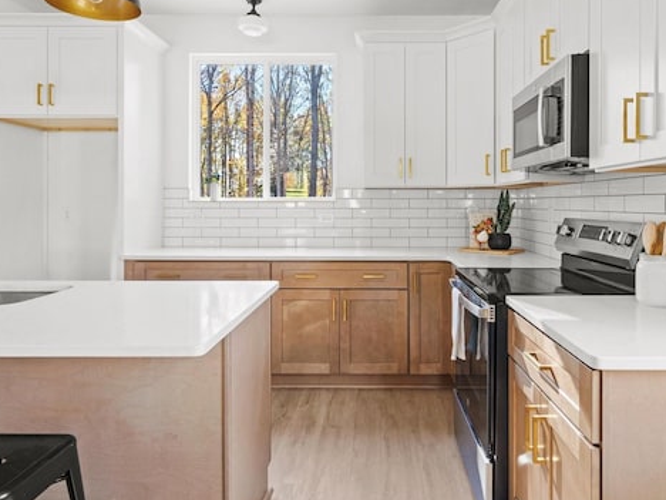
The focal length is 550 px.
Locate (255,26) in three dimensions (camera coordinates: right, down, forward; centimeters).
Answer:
(-53, -154, 377)

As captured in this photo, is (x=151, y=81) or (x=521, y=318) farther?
(x=151, y=81)

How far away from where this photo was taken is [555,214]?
3.21 m

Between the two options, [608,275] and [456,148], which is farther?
[456,148]

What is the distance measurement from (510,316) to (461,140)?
1.94 metres

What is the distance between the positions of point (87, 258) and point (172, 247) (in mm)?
596

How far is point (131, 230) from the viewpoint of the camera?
3818 millimetres

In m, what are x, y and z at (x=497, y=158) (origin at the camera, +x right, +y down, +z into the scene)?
(1.05, -0.58, 3.43)

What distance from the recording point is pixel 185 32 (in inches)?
167

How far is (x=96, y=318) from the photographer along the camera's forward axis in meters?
1.67

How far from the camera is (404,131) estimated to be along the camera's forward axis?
3.79 m

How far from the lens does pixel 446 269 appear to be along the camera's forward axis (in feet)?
11.7

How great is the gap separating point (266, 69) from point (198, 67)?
53 centimetres

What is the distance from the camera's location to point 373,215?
4.23 m

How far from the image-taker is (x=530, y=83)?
8.73ft

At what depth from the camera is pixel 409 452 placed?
9.08ft

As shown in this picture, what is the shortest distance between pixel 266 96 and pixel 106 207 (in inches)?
57.5

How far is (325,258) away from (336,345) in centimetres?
57

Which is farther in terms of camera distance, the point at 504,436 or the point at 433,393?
the point at 433,393

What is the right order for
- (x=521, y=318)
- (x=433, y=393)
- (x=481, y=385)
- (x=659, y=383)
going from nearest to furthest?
(x=659, y=383)
(x=521, y=318)
(x=481, y=385)
(x=433, y=393)

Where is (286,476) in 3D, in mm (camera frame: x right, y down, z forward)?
(-202, 1015, 2581)

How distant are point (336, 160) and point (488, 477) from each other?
2.69 meters

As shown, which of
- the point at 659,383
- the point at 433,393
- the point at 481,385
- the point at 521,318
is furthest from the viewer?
the point at 433,393
